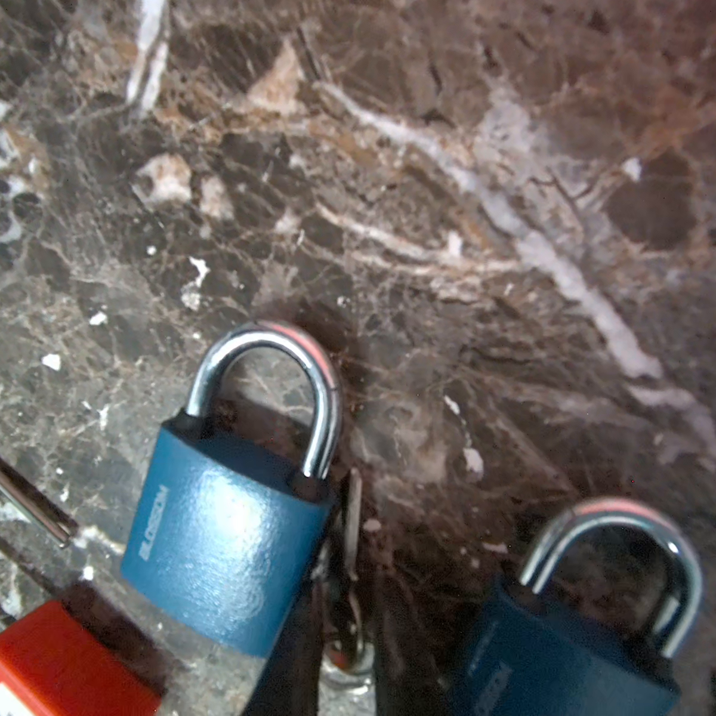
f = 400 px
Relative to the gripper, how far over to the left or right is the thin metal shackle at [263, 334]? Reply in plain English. Looks like 1.7 centimeters to the left.
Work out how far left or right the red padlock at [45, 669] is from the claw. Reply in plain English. Best guess: 7.9 centimeters to the left.
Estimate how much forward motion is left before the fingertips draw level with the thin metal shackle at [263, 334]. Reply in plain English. Roughly 2.3 centimeters.
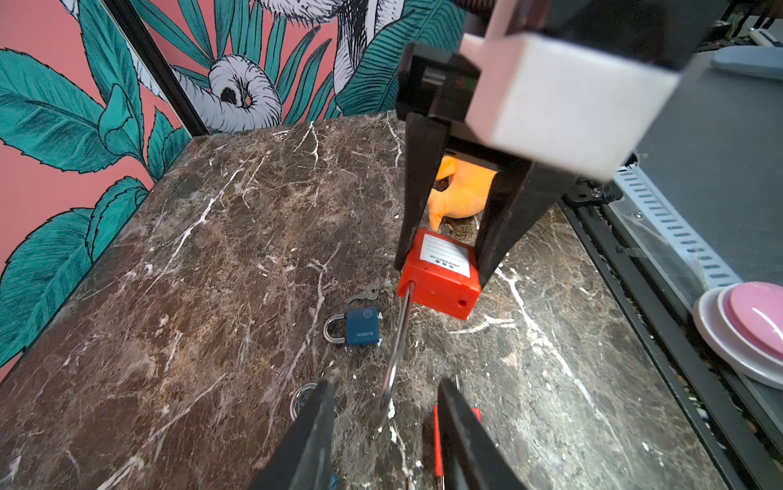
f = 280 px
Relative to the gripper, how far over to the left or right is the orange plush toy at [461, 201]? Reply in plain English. Looks like 10.5 centimeters to the right.
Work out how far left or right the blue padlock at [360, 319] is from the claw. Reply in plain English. Best guess: 2.2 centimeters to the left.
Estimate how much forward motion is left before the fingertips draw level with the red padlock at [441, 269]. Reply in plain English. Roughly 5.5 centimeters.
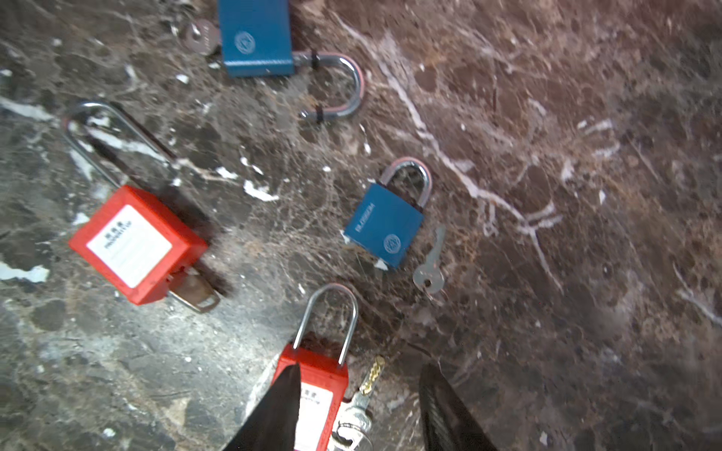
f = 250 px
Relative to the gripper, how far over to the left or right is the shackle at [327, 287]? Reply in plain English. Looks like 1.5 centimeters to the left.
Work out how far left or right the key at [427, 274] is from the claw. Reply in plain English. Best guess: 4.5 centimeters to the right.
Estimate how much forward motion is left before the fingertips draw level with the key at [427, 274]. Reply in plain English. Roughly 7.0 centimeters.
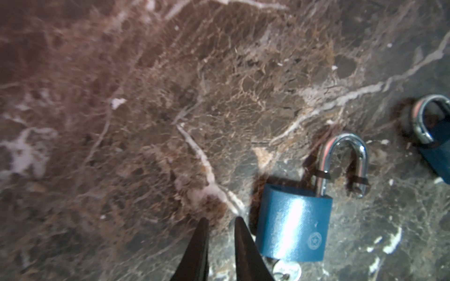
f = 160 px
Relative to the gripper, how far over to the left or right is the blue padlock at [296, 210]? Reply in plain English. Looks like 4.7 centimeters to the right.
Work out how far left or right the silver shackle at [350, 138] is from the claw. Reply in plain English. Best guess: 9.2 centimeters to the right.
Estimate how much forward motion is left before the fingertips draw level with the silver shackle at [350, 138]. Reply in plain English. Roughly 3.5 centimeters.
